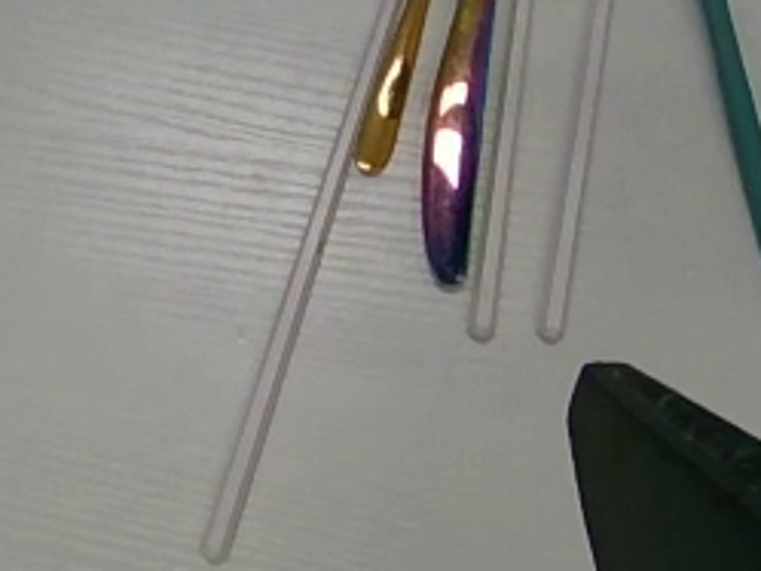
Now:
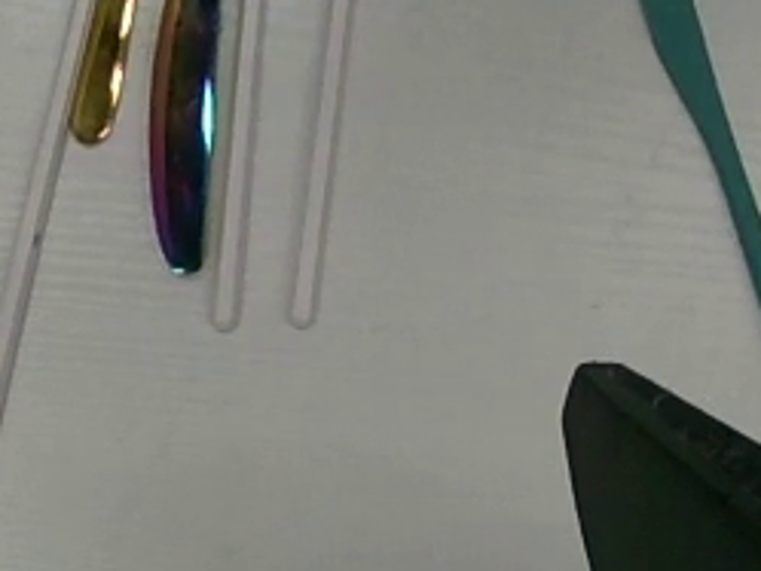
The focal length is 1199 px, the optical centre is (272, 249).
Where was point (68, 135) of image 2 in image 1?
[352, 163]
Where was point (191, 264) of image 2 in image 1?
[454, 280]
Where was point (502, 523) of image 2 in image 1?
hidden
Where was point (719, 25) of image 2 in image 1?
out of view
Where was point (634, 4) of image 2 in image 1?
out of view
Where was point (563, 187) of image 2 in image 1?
out of view
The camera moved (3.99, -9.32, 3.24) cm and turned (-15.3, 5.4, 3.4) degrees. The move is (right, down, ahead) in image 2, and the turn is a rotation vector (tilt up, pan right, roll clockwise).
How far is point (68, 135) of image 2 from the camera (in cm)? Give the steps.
In image 1: (352, 163)
Lens distortion: small
Without the rotation = (352, 163) rotated by (15.3, -5.4, -3.4) degrees = (224, -174)
Disparity in y = -174 − 135 = -309 px
Pixels from centre = -174 − 249 = -423 px
Depth = (focal length × move down − pixels from centre × move ahead) / disparity = (1199 × (-9.32) − (-423) × 3.24) / (-309) = (-11174.68 − (-1370.52)) / (-309) = -9804.16 / (-309) = 31.7 cm
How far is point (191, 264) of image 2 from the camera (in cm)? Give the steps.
In image 1: (454, 280)
Lens distortion: small
Without the rotation = (454, 280) rotated by (15.3, -5.4, -3.4) degrees = (335, -53)
Disparity in y = -53 − 264 = -317 px
Pixels from centre = -53 − 249 = -302 px
Depth = (focal length × move down − pixels from centre × move ahead) / disparity = (1199 × (-9.32) − (-302) × 3.24) / (-317) = (-11174.68 − (-978.48)) / (-317) = -10196.2 / (-317) = 32.2 cm
